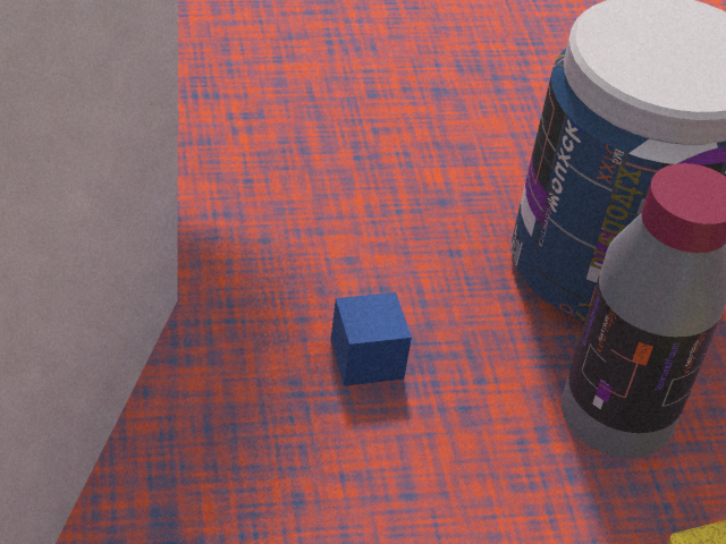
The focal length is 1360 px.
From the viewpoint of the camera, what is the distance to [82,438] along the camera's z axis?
465 mm

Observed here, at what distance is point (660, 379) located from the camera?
1.589 ft

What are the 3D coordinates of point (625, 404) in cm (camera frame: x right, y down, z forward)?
(9.5, 4.8, 49.5)

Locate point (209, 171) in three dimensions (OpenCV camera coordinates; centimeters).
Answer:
(-6.9, -4.5, 60.9)

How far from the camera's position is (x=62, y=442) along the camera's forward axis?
0.445 metres

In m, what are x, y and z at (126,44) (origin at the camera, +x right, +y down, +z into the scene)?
(-0.071, -0.069, 0.409)

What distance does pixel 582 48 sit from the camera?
50.5 centimetres

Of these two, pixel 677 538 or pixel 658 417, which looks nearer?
pixel 677 538

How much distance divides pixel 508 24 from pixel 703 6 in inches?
7.53

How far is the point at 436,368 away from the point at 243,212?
0.382 ft

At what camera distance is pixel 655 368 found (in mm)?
480

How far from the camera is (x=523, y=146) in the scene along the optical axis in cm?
64.3

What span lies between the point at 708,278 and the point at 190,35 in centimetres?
32.4

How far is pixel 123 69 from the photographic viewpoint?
1.352ft

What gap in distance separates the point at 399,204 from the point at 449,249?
0.112 feet

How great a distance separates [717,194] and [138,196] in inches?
7.59

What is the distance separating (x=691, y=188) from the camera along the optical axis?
0.453m

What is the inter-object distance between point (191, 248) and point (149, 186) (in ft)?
0.342

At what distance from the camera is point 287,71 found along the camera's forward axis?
0.667 meters
